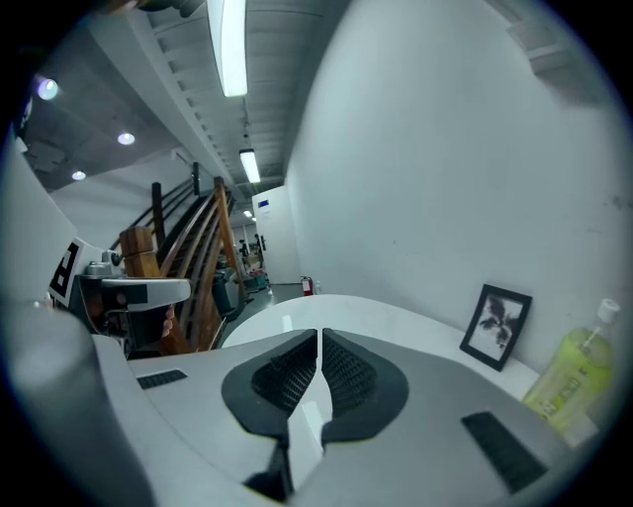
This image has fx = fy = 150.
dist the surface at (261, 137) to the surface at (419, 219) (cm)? ~258.6 centimetres
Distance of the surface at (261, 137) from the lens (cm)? The depth is 186.2 centimetres.
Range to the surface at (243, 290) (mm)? Looks like 2644 millimetres.
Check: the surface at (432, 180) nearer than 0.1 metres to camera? no
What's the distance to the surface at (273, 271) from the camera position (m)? Looks like 3.558 metres.
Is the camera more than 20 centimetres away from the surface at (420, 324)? yes
